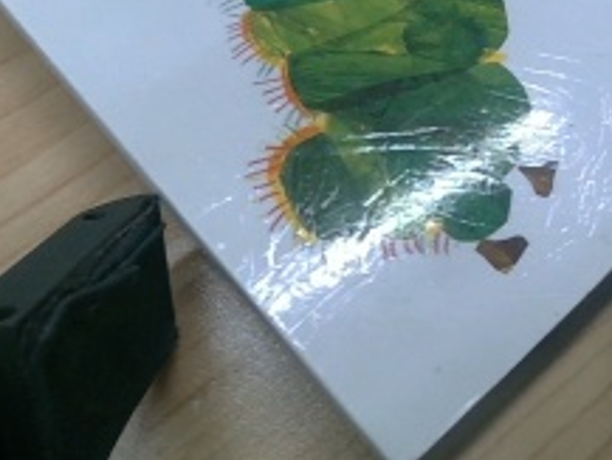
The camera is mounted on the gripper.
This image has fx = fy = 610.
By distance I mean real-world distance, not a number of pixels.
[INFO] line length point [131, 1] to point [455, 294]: 68 millimetres
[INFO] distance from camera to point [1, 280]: 72 millimetres
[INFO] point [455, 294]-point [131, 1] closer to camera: point [455, 294]
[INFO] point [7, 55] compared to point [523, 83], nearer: point [523, 83]
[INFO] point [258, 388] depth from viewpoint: 98 millimetres
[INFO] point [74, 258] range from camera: 75 millimetres
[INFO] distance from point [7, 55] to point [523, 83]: 99 millimetres
